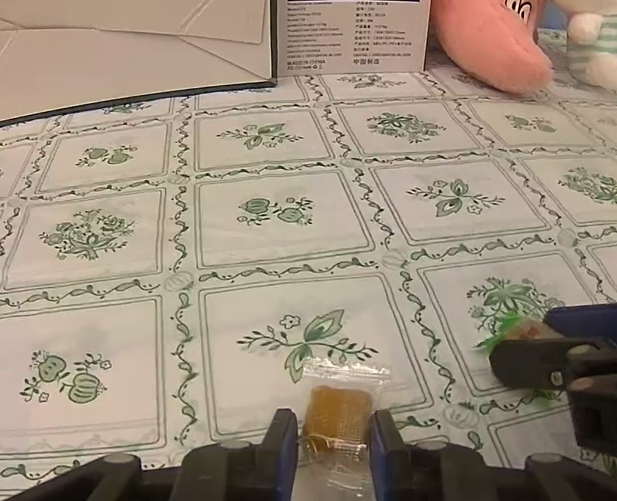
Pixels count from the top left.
Input: Let me know the depth of the spot at <411, 480>. (Unit: cm) Leave out the unit.
Output: 9.4
Input: Check which of the spot at <524, 294> and the spot at <32, 109> is farther from the camera.
Output: spot at <32, 109>
Input: farther from camera: the spot at <501, 361> than the spot at <498, 84>? (Y/N)
Output: N
Input: is the spot at <55, 283> further away than 50 centimeters from cam
(Y/N)
Output: N
Input: What is the depth value of the spot at <337, 367>, in cm? Leave out the unit.
Output: 20.6
